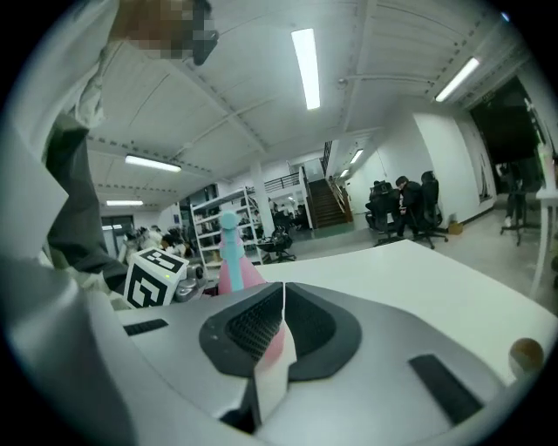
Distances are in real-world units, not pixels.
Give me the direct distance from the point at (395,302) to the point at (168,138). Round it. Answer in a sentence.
The straight-line distance between the point at (395,302) and the point at (168,138) is 3.2 m.
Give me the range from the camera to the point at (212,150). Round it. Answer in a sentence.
The point at (212,150) is at a depth of 2.6 m.
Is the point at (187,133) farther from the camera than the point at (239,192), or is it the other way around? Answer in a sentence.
Of the point at (187,133) and the point at (239,192), the camera is farther from the point at (239,192).
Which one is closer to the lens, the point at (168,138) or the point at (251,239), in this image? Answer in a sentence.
Of the point at (168,138) and the point at (251,239), the lower depth value goes to the point at (168,138).
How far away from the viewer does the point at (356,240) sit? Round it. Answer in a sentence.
The camera sees the point at (356,240) at a depth of 2.8 m.
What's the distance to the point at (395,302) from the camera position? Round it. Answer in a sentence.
The depth at the point at (395,302) is 0.2 m.
